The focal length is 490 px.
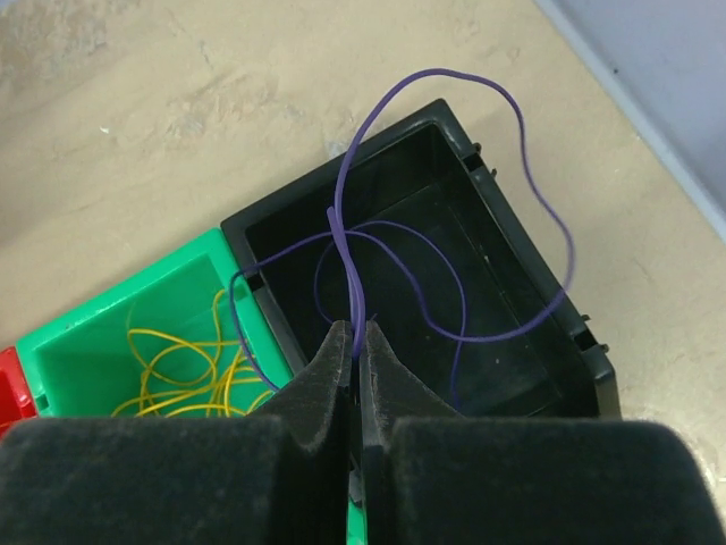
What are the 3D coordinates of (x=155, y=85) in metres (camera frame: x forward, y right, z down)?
(0.346, -0.146, -0.131)

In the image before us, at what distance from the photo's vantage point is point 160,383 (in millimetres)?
297

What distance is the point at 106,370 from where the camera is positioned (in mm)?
270

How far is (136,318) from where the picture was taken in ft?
0.84

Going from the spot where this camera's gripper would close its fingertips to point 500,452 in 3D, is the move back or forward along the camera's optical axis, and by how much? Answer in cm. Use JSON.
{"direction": "back", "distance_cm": 11.7}

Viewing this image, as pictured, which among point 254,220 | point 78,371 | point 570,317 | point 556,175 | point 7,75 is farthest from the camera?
point 7,75

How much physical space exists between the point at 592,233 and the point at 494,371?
98 mm

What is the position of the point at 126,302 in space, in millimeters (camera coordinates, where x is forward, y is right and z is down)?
(240, -116, 15)

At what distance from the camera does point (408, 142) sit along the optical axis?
232 millimetres

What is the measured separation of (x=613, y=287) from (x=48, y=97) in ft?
1.33

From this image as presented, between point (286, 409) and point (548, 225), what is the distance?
0.24 metres

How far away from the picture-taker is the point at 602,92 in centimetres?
29.6

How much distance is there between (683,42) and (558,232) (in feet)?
0.40

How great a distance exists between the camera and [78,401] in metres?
0.25

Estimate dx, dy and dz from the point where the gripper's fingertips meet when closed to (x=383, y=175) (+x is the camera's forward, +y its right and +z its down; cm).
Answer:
(10.5, 1.3, -6.7)

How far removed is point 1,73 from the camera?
0.37 metres

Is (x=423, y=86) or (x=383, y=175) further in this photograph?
(x=423, y=86)

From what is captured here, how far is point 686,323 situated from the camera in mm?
268

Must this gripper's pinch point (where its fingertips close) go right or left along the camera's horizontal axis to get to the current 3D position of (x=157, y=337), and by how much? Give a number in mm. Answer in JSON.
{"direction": "left", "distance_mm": 117}

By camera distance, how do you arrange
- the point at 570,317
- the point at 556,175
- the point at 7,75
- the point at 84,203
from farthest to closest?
the point at 7,75 > the point at 84,203 > the point at 556,175 > the point at 570,317

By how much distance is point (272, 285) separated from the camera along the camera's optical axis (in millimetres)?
228

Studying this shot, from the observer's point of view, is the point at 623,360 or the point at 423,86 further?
the point at 423,86

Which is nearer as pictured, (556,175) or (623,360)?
(623,360)

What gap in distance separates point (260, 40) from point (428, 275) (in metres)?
0.20

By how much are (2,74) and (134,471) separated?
1.495 feet

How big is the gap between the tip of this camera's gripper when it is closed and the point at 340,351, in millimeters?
35

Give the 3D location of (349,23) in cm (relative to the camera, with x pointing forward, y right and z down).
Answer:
(33.0, -0.9, -16.6)
